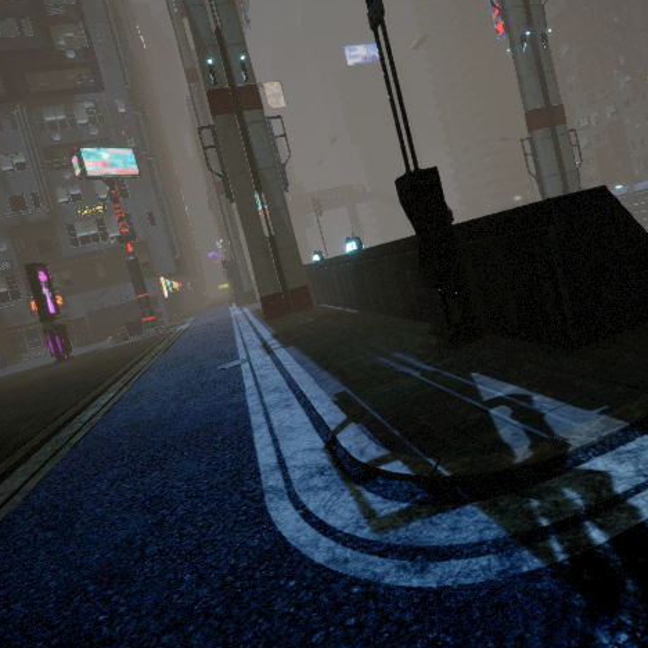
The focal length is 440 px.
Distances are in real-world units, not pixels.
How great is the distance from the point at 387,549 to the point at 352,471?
1.23 metres

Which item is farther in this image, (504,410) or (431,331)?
(431,331)

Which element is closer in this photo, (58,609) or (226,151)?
(58,609)

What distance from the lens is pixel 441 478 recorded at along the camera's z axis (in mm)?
3607

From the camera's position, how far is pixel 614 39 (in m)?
53.9

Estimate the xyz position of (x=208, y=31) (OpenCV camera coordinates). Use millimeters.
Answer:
(-4846, -12425, 18096)

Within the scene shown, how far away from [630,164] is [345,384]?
7801cm

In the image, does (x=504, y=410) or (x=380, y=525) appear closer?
(x=380, y=525)

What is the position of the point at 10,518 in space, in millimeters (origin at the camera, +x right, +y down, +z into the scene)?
(-3393, 2087, 5411)

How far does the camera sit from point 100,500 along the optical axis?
518cm

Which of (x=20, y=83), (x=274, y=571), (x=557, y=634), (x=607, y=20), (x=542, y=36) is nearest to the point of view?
(x=557, y=634)

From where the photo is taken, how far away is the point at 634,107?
5635 centimetres

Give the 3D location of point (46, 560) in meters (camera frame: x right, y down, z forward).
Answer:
(-2.34, 1.98, 4.23)

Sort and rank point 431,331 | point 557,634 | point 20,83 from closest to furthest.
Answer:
point 557,634 < point 431,331 < point 20,83

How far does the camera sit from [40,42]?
32.5 m

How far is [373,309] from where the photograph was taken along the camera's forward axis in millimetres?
13450

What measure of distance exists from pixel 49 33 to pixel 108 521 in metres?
42.3

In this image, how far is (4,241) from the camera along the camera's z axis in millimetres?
34650

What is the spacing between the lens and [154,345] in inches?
854

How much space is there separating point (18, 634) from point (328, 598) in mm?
2158

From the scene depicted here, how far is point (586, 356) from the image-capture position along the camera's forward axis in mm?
5258

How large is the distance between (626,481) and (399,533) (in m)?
1.56

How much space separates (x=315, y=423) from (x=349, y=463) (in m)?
1.39
